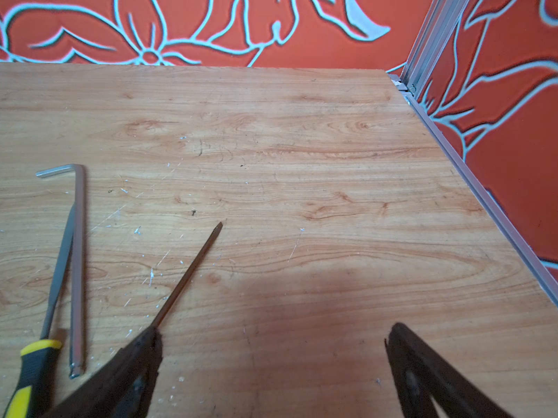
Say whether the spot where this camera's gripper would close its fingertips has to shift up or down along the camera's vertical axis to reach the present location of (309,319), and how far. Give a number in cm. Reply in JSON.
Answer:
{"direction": "down", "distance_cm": 2.6}

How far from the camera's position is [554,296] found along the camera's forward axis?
206mm

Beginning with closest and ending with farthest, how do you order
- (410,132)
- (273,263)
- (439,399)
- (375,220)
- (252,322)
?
(439,399) → (252,322) → (273,263) → (375,220) → (410,132)

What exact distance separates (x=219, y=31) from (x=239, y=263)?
359 mm

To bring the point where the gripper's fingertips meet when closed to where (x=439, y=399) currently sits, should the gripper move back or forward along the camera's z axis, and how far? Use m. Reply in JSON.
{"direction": "back", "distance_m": 0.027}

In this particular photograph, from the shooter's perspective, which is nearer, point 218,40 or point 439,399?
point 439,399

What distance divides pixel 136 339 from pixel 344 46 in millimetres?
461

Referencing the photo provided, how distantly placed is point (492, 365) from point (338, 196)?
157mm

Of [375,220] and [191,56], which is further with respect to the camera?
[191,56]

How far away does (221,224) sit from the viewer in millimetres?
207

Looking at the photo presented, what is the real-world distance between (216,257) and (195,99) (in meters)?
0.230

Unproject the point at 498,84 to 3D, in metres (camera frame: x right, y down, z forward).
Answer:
(0.279, -0.149, 0.297)

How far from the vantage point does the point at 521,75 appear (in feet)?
0.891

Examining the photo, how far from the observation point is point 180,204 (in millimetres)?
218

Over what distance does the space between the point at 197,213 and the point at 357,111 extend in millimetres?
253

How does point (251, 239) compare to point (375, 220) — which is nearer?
point (251, 239)

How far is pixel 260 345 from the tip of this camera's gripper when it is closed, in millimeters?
73

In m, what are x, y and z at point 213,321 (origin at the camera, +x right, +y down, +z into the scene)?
(-0.045, 0.073, 0.164)

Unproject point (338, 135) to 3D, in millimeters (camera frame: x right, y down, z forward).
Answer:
(75, -87, 293)

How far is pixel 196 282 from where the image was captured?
0.583 feet

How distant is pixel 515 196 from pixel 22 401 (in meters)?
0.459

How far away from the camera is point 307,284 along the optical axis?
0.600 feet

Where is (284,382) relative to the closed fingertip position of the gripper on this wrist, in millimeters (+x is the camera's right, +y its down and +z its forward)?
(5, 52, 52)

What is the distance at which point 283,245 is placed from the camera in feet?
0.658

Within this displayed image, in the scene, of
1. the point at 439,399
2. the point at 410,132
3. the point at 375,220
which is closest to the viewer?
the point at 439,399

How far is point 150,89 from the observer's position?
1.071 feet

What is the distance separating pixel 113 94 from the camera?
0.314 meters
